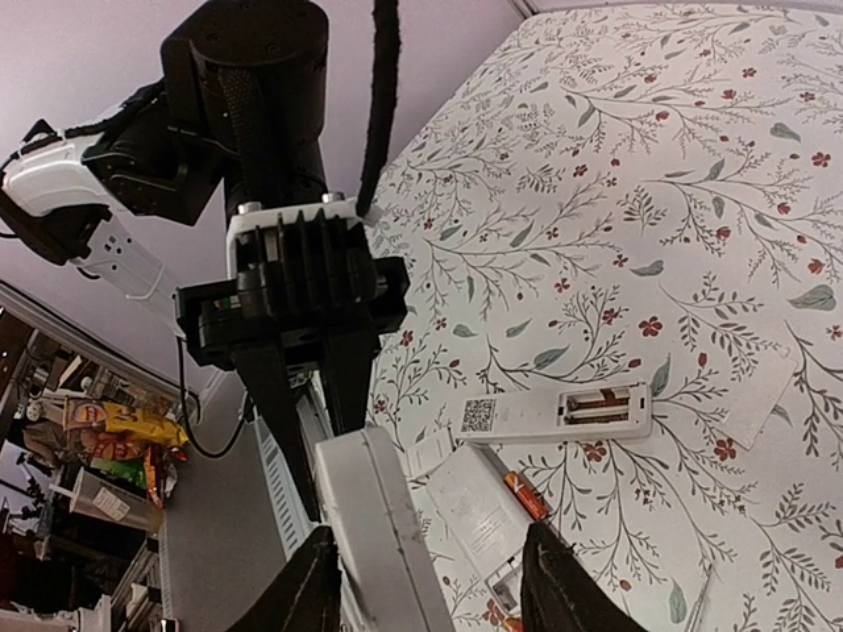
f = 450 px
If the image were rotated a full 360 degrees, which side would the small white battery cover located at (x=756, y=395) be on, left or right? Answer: right
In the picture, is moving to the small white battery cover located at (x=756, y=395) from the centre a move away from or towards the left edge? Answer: away from
